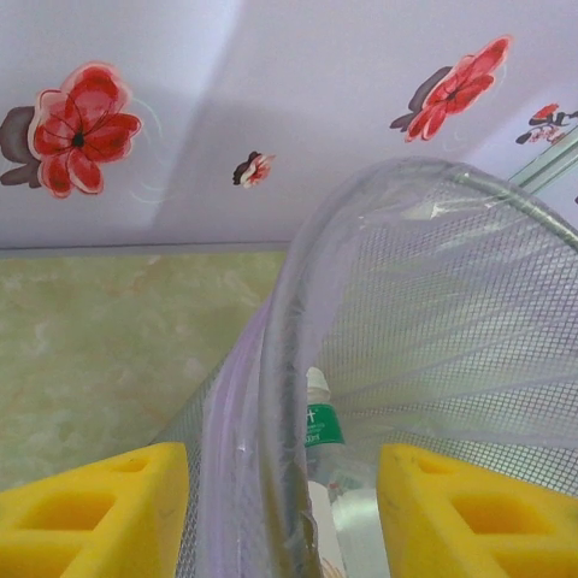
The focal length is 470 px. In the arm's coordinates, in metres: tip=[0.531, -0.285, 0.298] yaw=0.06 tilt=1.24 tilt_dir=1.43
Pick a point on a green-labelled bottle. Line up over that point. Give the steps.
Green-labelled bottle: at (320, 428)
Where the gripper would land: (282, 436)
Gap right in the image ≈ 0.122 m
Gap up in the image ≈ 0.085 m
Image right, in the arm's axes = (cos(yaw), sin(yaw)) = (cos(0.06), sin(0.06)) = (0.998, 0.060)
Image up, in the arm's axes = (-sin(yaw), cos(yaw)) = (-0.060, 0.998)
Move = gap right × image right + gap up × image up = 0.122 × (0.998, 0.060) + 0.085 × (-0.060, 0.998) = (0.117, 0.092) m
Target = tip + move = (0.531, -0.285) + (0.117, 0.092) = (0.648, -0.193) m
Length of the move = √(0.117² + 0.092²) = 0.149 m
Lined up before moving (within 0.02 m)? 0.149 ≥ 0.02, so no
